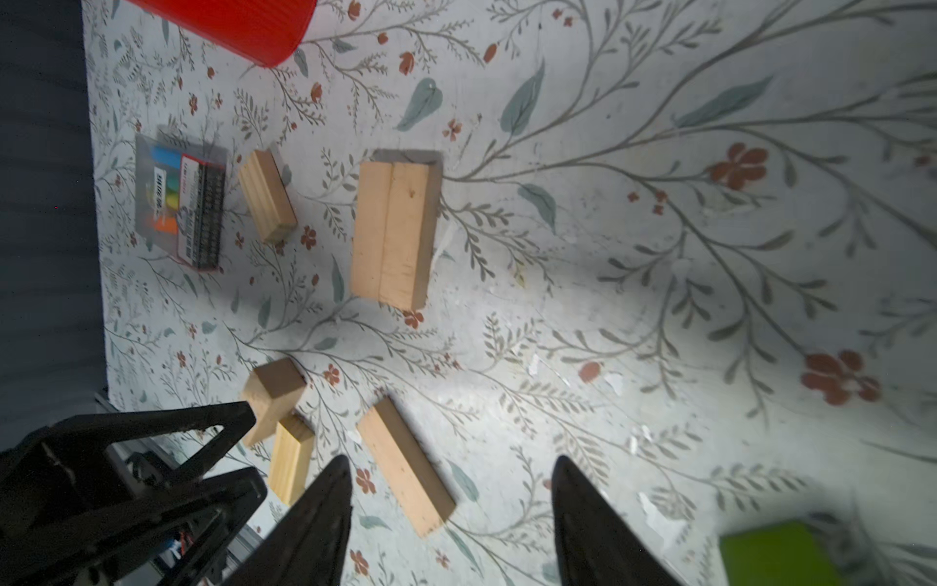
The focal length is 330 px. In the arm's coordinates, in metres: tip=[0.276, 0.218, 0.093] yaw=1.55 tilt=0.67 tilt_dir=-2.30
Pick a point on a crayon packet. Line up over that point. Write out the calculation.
Crayon packet: pixel (182, 203)
Spot straight below the gripper: (533, 383)
Offset right in the picture ≈ -0.315 m
Offset up in the picture ≈ 0.109 m
Picture right, in the arm's axes = (cos(yaw), sin(yaw)) = (cos(1.55), sin(1.55)) = (0.021, 1.000)
Picture up, in the arm's axes = (-sin(yaw), cos(yaw)) = (-1.000, 0.021)
Move = offset right · picture right + offset up · picture up = -0.315 · (0.021, 1.000) + 0.109 · (-1.000, 0.021) = (-0.116, -0.313) m
Goal = tip + move = (0.276, 0.218) + (-0.116, -0.313) = (0.160, -0.095) m
Distance to move = √((-0.116)² + (-0.313)²) = 0.334 m
Lined up to begin with (within 0.02 m)? 0.334 ≥ 0.02, so no
